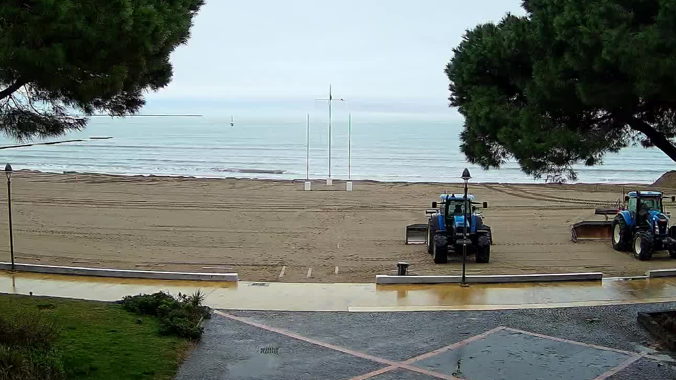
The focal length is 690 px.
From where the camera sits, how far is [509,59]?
1102 cm

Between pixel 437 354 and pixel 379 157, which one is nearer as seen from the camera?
pixel 437 354

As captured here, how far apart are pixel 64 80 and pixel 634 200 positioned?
18633 millimetres

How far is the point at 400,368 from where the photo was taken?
974 centimetres

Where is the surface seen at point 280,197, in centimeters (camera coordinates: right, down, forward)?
(-302, 36, 3584)

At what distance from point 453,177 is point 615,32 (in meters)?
47.0

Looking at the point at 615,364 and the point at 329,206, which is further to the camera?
the point at 329,206

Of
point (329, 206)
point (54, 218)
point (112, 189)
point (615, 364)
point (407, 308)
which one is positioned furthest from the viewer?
point (112, 189)

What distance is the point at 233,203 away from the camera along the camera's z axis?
33.1 meters

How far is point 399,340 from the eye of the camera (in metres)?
11.0

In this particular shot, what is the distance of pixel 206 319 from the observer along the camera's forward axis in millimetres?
11980

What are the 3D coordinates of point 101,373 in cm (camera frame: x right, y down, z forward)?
(-302, 234, 881)

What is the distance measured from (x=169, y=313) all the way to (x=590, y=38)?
25.6 feet

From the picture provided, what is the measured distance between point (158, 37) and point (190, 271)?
1159 centimetres

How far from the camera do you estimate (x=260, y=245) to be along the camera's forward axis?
874 inches

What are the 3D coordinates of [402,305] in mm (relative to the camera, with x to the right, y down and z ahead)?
(1223, 2201, 13234)

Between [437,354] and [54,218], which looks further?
[54,218]

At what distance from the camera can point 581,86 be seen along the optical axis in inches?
376

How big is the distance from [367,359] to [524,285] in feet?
19.8

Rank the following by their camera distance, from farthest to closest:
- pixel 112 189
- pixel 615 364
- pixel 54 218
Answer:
pixel 112 189 > pixel 54 218 > pixel 615 364

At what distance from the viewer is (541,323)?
12.1 m

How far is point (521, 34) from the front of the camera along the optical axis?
10.6m

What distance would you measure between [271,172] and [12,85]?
4954cm
